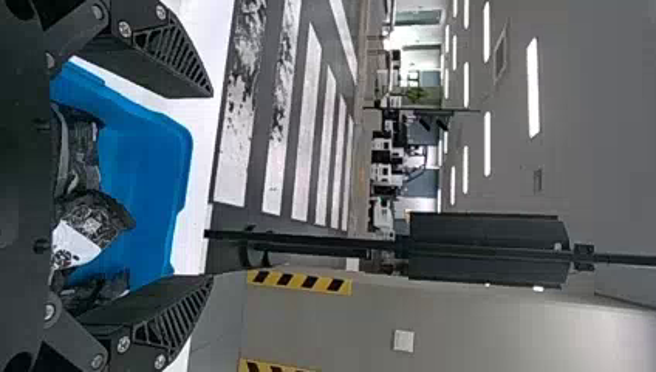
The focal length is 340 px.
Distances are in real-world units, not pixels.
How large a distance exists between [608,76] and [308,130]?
111.67 inches

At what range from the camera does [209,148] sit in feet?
2.28

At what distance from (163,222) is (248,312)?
7.190ft

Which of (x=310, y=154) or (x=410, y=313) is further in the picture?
(x=310, y=154)

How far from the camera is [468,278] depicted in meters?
1.64

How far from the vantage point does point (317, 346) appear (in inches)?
90.86

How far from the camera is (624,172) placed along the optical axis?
2.46m

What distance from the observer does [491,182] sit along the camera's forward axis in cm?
636.7

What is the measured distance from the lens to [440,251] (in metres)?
1.58

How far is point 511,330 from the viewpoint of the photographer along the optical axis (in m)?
2.10

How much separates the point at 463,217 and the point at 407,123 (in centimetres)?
893.0

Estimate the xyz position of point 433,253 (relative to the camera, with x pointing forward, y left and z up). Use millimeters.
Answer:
(1587, -476, -326)

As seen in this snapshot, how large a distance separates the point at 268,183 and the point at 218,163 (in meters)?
0.79

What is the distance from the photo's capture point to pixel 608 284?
8.471 ft

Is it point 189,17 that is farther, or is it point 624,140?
point 624,140

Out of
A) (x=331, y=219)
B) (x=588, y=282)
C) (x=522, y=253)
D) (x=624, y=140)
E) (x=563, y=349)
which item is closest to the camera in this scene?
(x=522, y=253)

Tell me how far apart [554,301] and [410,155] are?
9.30m

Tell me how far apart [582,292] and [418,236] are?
2356 millimetres

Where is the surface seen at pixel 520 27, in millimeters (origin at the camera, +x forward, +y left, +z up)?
(5009, -2818, 2365)

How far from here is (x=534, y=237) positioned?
154.0 cm

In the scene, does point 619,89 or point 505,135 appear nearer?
point 619,89

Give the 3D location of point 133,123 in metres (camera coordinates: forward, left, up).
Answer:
(0.437, 0.261, 0.080)

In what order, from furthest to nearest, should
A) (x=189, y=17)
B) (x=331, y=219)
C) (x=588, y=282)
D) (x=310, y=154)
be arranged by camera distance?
(x=331, y=219) → (x=310, y=154) → (x=588, y=282) → (x=189, y=17)
